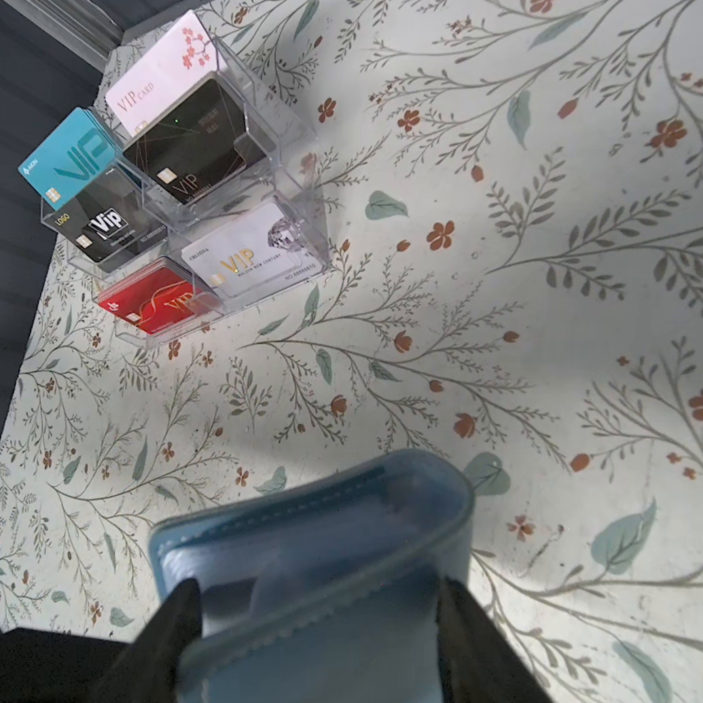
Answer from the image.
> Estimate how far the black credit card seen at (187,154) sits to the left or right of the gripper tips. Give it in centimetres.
left 8.4
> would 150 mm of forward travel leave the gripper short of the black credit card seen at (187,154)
yes
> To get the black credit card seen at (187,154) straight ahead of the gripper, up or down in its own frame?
up
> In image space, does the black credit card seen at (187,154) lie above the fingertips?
yes
